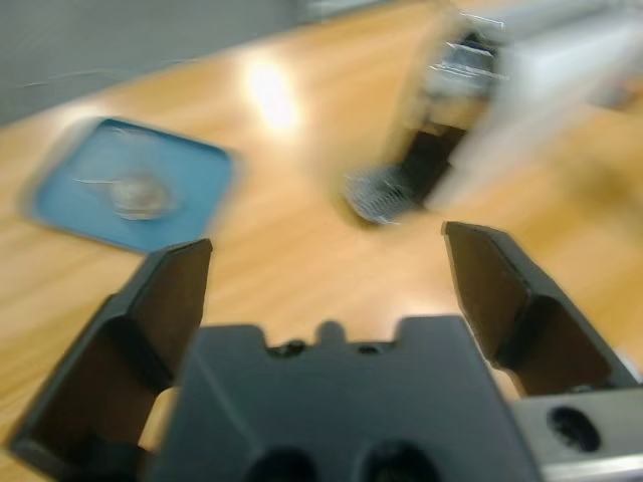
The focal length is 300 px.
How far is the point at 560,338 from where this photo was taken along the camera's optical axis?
71 mm

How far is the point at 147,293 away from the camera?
3.14 inches

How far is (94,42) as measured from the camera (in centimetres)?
151.7

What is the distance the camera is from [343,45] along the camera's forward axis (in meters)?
0.510

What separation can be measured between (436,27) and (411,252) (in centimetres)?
45.3

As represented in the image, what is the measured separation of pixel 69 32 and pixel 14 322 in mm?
2066

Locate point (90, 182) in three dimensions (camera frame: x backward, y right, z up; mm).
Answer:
(-384, -307, 101)

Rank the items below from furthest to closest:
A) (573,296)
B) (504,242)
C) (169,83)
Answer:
(169,83)
(573,296)
(504,242)

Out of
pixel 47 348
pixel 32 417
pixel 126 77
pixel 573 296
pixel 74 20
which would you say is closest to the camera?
pixel 32 417

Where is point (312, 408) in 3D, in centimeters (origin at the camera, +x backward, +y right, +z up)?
(-4.6, -0.2, -2.3)

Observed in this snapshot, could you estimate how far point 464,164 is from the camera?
31.5cm

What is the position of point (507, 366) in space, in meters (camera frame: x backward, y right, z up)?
(-0.088, 0.053, -0.031)

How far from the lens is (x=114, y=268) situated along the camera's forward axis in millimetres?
348

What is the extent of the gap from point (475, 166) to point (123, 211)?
42.9 cm

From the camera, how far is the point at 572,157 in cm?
45.8

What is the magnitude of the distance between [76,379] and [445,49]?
303mm

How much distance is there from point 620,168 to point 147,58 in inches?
76.29

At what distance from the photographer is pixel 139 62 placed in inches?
58.45

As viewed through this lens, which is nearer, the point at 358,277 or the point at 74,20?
the point at 358,277

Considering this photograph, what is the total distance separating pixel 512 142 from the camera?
334 millimetres

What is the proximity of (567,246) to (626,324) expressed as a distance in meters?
0.119

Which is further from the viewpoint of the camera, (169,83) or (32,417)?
(169,83)

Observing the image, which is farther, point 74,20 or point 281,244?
point 74,20
